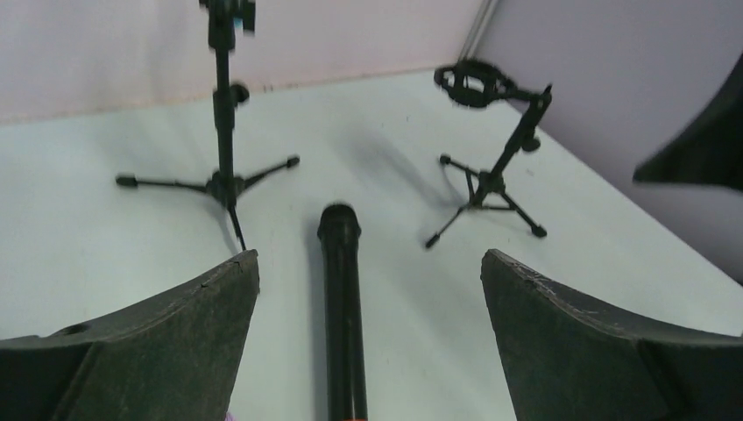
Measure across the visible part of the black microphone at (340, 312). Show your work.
Actual size ≈ 3.4 cm
Edges: (325, 313), (360, 311)
Apparent size = √((360 - 325)² + (313 - 311)²) = 35 px
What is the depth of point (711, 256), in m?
0.673
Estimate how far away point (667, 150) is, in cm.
26.5
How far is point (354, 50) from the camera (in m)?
0.720
